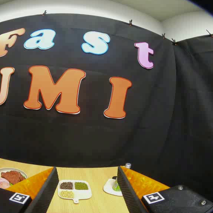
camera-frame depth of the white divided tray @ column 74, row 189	40.6 centimeters
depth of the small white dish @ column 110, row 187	46.7 centimeters
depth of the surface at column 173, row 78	90.3 centimeters
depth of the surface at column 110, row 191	43.1 centimeters
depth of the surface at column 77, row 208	29.0 centimeters
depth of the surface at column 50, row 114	67.0 centimeters
